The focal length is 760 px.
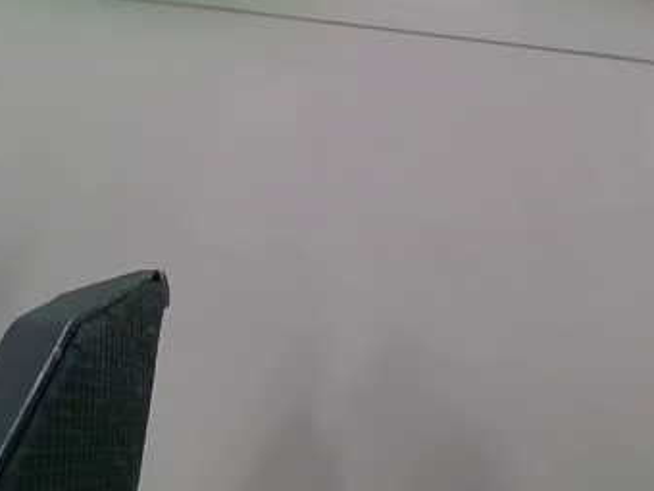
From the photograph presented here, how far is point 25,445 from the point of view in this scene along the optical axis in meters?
0.06

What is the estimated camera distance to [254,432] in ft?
0.45

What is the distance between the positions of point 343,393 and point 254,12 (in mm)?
198

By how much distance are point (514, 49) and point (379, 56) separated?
0.176ft

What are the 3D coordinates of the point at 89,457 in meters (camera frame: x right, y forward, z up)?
(-0.023, 0.073, -0.020)

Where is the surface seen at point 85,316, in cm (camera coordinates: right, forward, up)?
(-2.5, 7.8, -0.7)

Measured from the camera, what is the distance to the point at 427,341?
156 mm

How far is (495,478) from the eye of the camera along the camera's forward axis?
0.428 feet

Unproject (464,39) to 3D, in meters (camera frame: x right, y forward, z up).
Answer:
(0.053, 0.292, 0.079)

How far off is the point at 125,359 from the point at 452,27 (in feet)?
0.81

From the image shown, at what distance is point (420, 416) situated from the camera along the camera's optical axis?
5.55 inches

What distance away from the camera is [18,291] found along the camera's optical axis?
0.16m

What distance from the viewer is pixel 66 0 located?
297mm

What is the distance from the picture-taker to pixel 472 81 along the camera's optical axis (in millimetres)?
261

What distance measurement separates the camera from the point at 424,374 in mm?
149

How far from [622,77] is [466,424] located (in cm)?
17.9
